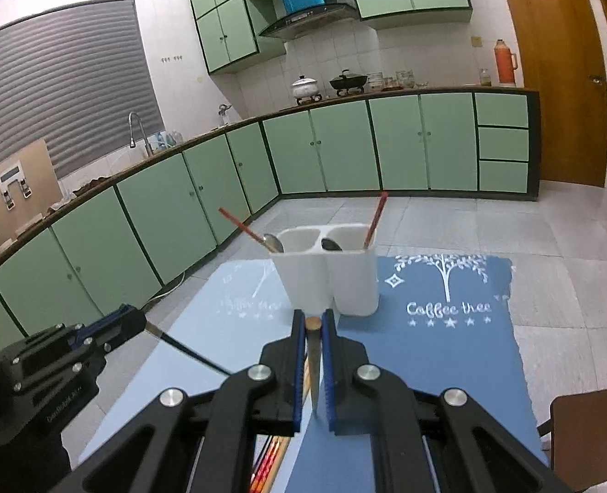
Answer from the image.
Q1. does the spot at (x=87, y=298) sit closer to the lens than the spot at (x=303, y=148) does
(Y/N)
A1. Y.

Q2. Based on this photo, what's the distance between the spot at (x=401, y=241) and the spot at (x=303, y=148)? Roughly is fine.
A2. 1.1m.

Q3. Say the depth of the spot at (x=353, y=480). Roughly is fine.
A3. 0.2m.

Q4. How far does the spot at (x=255, y=137) lie from the point of view of this shot? Roughly is fine.
A4. 2.2m.

Q5. I need to know if the spot at (x=401, y=241) is closer than 0.6m to the camera. (Y/N)
A5. N.

Q6. How far back from the lens is the spot at (x=179, y=245)? Roughly is fine.
A6. 1.6m.

Q7. Give me the direct distance from the spot at (x=353, y=480) to the spot at (x=179, y=245). Roughly is fine.
A7. 1.7m.

Q8. For this image, determine the depth of the spot at (x=295, y=182). Roughly is fine.
A8. 2.4m.

